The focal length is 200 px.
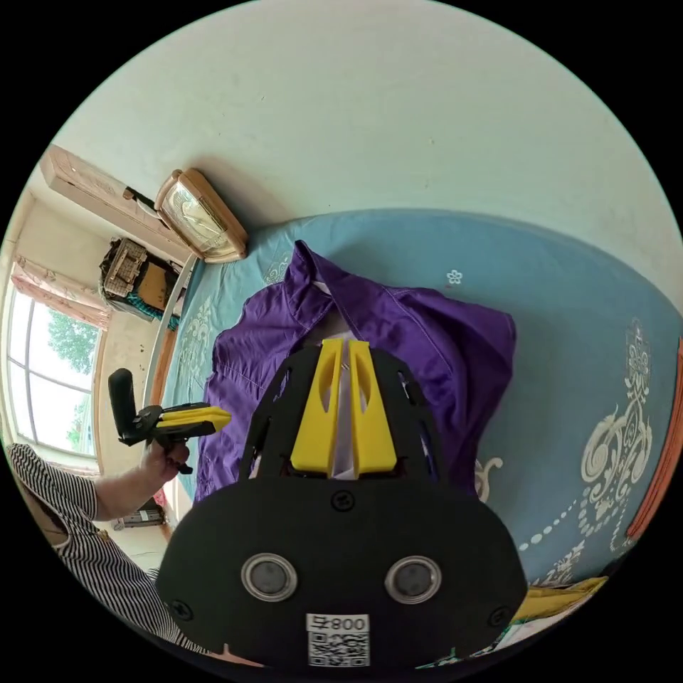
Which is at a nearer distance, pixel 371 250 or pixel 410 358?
pixel 410 358

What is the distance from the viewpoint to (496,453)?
0.174 metres

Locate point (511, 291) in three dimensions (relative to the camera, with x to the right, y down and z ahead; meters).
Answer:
(0.216, -0.074, 0.202)

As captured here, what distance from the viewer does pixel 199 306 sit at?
569mm

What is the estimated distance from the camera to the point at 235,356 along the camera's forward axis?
14.77 inches

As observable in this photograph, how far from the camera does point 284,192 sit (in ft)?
1.094

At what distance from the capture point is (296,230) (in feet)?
1.348

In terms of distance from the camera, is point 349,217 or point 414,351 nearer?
point 414,351

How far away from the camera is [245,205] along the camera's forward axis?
39.6 cm

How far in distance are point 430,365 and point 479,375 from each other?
52 mm

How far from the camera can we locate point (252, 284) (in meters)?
0.443

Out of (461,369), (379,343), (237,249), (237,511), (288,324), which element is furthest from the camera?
(237,249)

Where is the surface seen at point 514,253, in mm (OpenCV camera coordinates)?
(240, -134, 205)

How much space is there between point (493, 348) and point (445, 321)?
0.061 meters

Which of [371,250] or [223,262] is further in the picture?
[223,262]

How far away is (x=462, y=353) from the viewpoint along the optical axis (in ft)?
0.623

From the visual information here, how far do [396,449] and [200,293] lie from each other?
30.87 inches

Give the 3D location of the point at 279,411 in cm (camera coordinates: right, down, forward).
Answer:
(-2.6, 2.5, 7.6)

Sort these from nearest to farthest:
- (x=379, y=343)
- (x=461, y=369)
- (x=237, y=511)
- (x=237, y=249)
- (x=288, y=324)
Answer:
(x=237, y=511), (x=461, y=369), (x=379, y=343), (x=288, y=324), (x=237, y=249)

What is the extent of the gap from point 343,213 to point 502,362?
0.384m

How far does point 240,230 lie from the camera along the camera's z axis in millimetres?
438

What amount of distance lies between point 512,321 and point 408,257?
0.572 ft

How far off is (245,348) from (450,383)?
354mm
